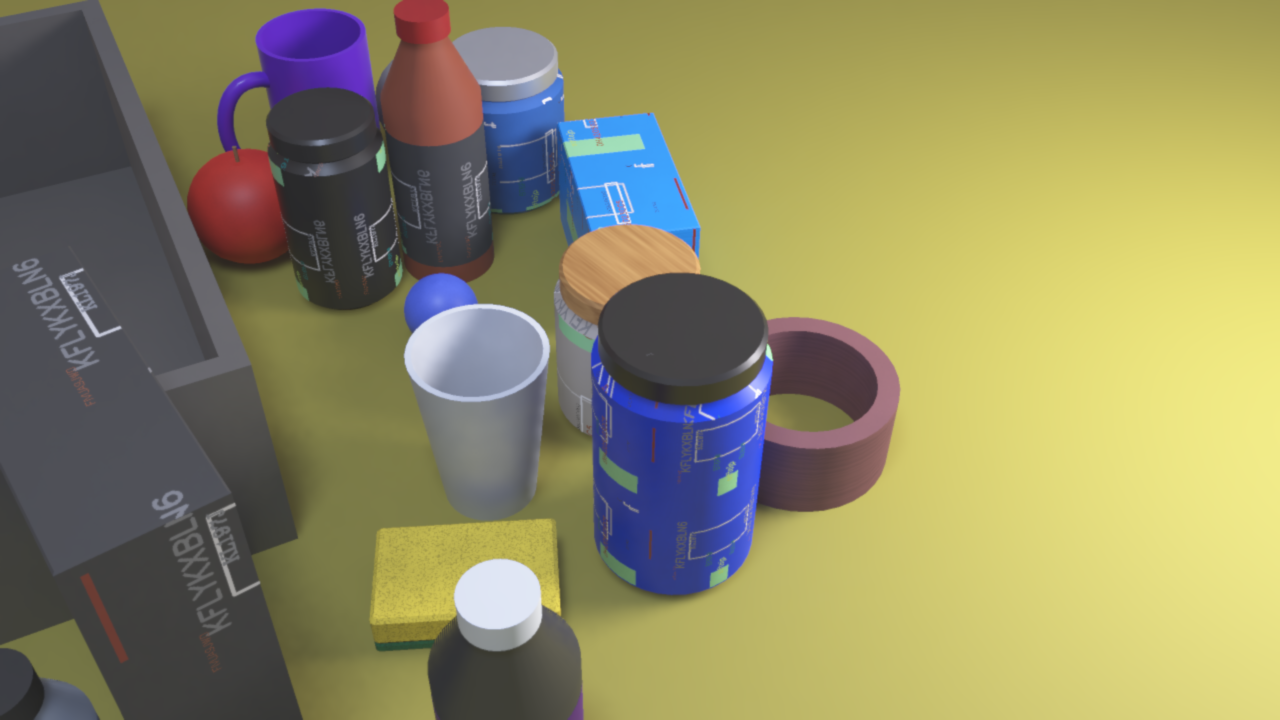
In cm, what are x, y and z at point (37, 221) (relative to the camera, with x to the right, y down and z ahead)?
(-39.3, -9.0, 81.4)

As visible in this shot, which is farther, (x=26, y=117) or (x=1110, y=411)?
(x=26, y=117)

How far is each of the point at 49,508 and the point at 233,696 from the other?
103mm

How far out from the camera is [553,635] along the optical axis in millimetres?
455

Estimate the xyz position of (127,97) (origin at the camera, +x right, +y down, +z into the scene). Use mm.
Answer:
(-290, -149, 707)

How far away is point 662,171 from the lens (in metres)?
0.740

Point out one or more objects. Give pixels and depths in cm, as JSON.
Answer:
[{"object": "bottle", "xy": [436, 148], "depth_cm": 70.8}]

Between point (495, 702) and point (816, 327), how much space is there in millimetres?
312

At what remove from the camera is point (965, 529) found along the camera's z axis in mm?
640

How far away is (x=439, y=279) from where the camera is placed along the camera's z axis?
28.12 inches

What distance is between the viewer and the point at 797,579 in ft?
2.019

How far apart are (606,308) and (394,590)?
0.546 ft

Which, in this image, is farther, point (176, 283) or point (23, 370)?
point (176, 283)

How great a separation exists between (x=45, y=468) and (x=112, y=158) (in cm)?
52.4

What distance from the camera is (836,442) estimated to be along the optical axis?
0.618 metres

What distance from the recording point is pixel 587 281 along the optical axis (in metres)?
0.628

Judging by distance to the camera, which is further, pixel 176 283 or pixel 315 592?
pixel 176 283

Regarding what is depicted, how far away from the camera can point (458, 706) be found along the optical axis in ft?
1.469
